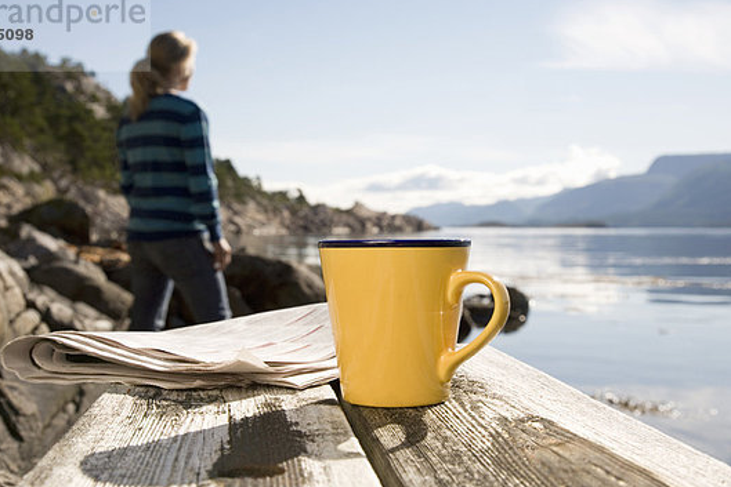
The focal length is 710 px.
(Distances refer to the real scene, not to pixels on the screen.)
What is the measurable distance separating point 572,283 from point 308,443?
694 inches

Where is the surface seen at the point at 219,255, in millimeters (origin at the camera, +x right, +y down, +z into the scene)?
(-698, 60, 3358)

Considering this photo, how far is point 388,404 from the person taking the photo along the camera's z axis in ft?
3.00

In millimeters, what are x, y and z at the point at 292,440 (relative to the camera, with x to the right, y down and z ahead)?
(-80, 216, 772)

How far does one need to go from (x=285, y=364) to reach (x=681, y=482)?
0.60m

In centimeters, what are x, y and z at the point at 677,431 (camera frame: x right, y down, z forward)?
(260, 157, 592)

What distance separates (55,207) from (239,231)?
38912 millimetres

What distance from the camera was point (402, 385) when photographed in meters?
0.91

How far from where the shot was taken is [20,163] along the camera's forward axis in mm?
35355

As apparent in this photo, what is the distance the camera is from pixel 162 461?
2.32ft

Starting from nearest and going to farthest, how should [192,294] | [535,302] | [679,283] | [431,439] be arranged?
[431,439] < [192,294] < [535,302] < [679,283]

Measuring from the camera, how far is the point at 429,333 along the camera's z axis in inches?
35.1

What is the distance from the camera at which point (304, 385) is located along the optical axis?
1.02m

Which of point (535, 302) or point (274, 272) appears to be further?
point (535, 302)

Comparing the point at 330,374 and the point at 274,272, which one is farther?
the point at 274,272

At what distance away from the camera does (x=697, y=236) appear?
6948 centimetres

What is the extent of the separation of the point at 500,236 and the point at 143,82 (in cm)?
7009

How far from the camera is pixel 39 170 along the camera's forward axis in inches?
1463

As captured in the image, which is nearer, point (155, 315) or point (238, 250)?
point (155, 315)

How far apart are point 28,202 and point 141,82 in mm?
32205

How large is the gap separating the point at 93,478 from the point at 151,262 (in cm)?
283

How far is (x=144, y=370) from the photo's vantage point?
3.44 ft

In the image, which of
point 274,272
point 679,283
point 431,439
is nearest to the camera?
point 431,439
